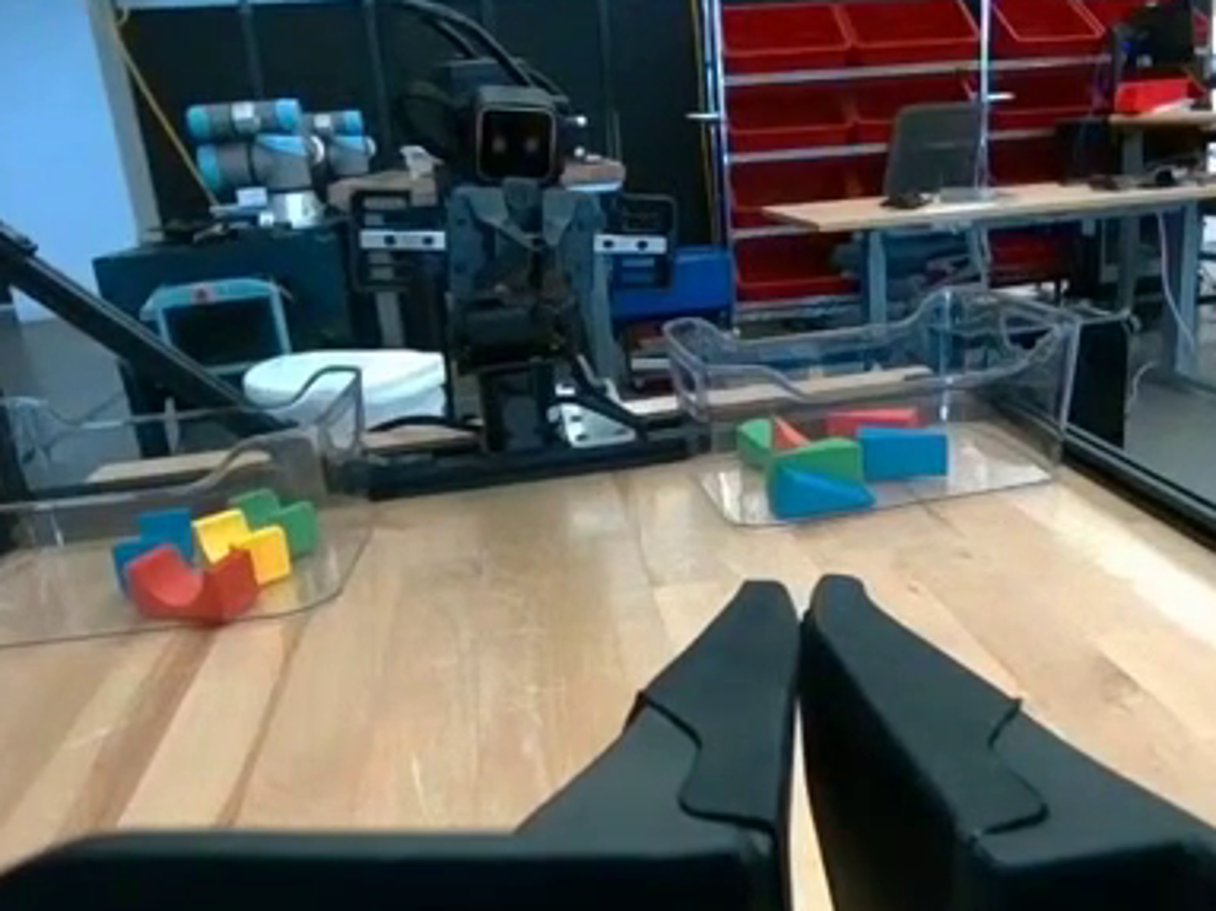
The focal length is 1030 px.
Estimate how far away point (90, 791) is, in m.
0.422
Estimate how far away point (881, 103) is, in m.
4.074
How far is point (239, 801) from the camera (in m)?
0.410
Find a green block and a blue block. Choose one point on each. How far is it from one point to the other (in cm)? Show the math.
Green block: at (830, 455), depth: about 66.9 cm
Blue block: at (906, 452), depth: about 68.1 cm
Gap in the image plane: about 5.2 cm
Depth gap = 68.1 - 66.9 = 1.2 cm
Total distance = sqrt(gap in the image plane^2 + depth gap^2) = sqrt(5.2^2 + 1.2^2) = 5.3 cm
